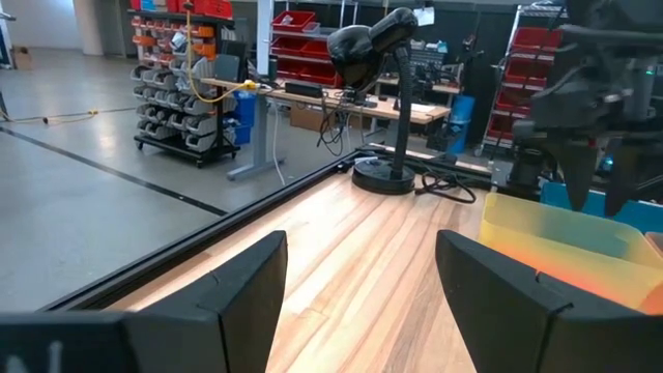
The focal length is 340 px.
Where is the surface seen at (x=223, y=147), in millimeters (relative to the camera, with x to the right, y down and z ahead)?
(-1078, -409, 3255)

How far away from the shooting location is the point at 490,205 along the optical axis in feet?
1.613

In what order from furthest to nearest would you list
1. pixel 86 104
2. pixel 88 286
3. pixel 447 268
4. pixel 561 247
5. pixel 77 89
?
1. pixel 77 89
2. pixel 86 104
3. pixel 561 247
4. pixel 88 286
5. pixel 447 268

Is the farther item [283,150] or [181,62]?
[283,150]

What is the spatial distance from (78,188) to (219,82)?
1.296m

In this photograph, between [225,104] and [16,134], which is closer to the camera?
[225,104]

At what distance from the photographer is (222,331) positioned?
2.31 inches

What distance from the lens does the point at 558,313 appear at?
5.8cm

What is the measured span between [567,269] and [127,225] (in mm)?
2270

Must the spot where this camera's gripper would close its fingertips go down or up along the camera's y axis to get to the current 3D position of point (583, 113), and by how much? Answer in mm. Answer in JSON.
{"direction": "up", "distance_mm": 89}

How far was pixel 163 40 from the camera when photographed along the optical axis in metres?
2.908

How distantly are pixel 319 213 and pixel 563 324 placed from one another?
47.8 cm

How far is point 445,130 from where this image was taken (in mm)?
2289

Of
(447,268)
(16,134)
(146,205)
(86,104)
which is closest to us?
(447,268)

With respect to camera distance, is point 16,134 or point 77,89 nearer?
point 16,134

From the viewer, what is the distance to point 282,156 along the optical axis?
3581 millimetres

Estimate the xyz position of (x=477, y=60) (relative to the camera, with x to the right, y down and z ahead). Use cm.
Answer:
(191.1, -172.7, 446.0)

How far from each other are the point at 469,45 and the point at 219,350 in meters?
5.115

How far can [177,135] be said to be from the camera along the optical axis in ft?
10.620

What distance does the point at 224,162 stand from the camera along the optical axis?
10.705 feet

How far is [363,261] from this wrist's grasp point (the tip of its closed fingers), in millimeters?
321

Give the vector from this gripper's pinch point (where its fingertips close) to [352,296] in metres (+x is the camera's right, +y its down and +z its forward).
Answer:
(0.010, 0.095, 0.248)

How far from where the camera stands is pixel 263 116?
301.7 centimetres

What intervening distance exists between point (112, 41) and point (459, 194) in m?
7.994

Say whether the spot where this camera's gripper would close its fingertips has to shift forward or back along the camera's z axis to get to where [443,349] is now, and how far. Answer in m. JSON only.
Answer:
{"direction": "forward", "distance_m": 0.194}

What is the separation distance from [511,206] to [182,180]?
107.63 inches

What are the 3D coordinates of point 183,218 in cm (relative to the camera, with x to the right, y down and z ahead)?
(-98.8, 18.7, 219.8)
